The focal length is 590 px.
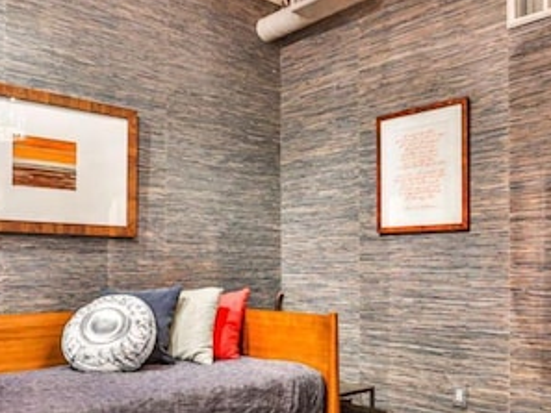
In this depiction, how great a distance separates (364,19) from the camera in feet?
11.6

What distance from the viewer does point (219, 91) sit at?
3.67m

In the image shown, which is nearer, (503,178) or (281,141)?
(503,178)

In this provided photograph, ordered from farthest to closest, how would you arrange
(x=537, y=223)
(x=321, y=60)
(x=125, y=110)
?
(x=321, y=60) > (x=125, y=110) > (x=537, y=223)

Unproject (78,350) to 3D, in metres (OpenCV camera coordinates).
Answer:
(-0.87, 0.64, 2.56)

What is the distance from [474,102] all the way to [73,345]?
2.22 m

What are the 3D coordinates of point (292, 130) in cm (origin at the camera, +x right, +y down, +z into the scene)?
(10, -47, 391)

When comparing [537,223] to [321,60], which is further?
[321,60]

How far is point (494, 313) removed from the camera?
9.16ft

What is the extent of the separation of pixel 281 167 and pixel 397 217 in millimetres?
994

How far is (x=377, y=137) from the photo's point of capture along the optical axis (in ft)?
11.1

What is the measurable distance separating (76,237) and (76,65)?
865mm

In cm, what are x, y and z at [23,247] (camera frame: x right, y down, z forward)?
(-120, 20, 279)

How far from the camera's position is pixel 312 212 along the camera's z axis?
3714 millimetres

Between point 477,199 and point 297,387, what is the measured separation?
1.28 m

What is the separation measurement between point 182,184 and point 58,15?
41.3 inches

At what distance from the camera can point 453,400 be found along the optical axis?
288 centimetres

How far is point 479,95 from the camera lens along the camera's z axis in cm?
299

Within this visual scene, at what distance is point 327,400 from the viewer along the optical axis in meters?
2.66

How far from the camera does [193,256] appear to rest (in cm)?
342

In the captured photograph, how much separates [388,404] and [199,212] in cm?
153

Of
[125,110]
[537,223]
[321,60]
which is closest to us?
[537,223]

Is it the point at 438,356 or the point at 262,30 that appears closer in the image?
the point at 438,356
